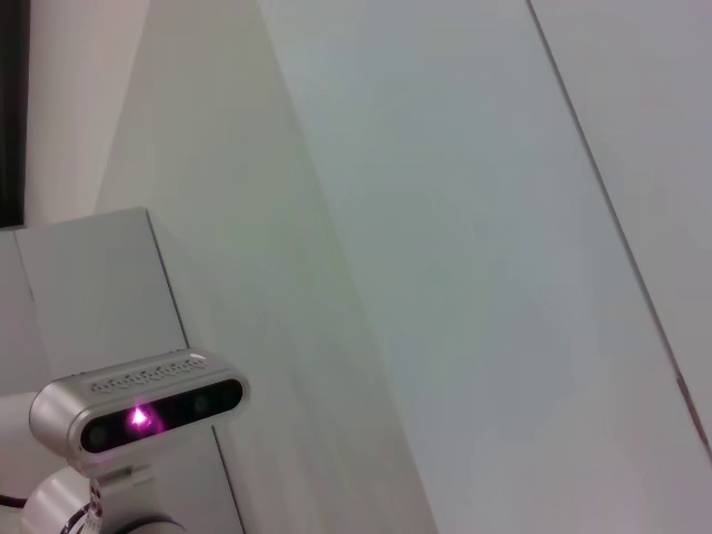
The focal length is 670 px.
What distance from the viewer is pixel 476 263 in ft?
1.803

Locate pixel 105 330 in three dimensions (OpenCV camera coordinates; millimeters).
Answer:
(-425, 102, 1115)

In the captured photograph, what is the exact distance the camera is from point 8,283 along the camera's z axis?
3.547 ft

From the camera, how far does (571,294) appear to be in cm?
48.2

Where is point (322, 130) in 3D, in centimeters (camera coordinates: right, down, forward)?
(-4.2, -14.2, 69.0)

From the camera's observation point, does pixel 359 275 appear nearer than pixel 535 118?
No

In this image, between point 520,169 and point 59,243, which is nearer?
point 520,169

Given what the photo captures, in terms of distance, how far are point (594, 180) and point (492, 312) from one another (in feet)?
0.463

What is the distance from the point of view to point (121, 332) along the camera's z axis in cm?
112.5

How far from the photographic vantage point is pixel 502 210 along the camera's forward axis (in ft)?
1.701

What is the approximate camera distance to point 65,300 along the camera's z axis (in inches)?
43.33

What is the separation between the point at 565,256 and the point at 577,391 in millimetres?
99

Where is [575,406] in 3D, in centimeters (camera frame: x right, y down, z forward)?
(15.5, 10.1, 49.7)

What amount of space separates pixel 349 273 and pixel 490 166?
21.6 centimetres

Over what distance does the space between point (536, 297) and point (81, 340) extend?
2.742ft

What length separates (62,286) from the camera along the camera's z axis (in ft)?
3.621

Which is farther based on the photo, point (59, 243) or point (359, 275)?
point (59, 243)

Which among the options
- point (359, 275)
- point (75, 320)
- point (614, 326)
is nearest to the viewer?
point (614, 326)

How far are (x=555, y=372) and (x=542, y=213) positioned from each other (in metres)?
0.120

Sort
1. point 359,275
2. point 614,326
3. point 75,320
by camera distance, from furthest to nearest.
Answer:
point 75,320 → point 359,275 → point 614,326

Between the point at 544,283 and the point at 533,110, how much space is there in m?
0.125

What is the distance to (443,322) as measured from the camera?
593 mm

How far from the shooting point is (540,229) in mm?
494
